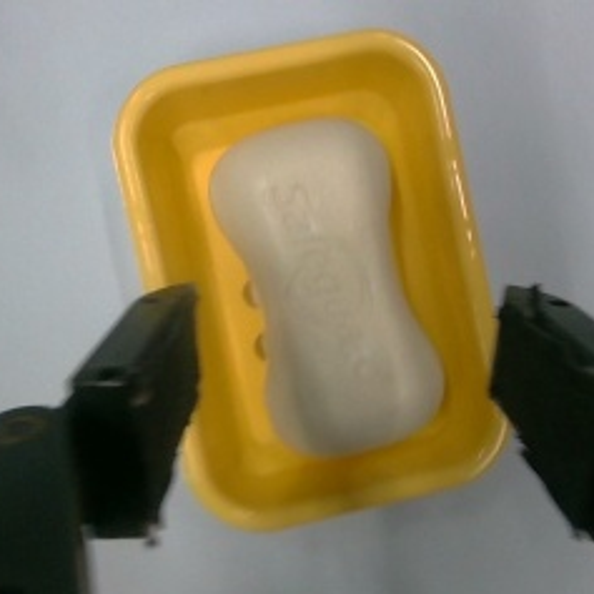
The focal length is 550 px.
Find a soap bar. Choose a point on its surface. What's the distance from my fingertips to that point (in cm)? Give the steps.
Where the fingertips would meet: pixel (335, 332), depth ≈ 11.2 cm
Soap bar: pixel (299, 186), depth ≈ 13.9 cm
Forward = object depth - fingertip depth = 13.9 - 11.2 = 2.7 cm
Right of the fingertips ≈ -0.7 cm
Down from the fingertips ≈ -3.5 cm
Straight-line distance = √(forward² + right² + down²) = √(2.7² + (-0.7)² + (-3.5)²) = 4.5 cm
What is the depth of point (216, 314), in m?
0.166
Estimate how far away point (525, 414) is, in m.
0.089
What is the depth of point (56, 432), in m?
0.065
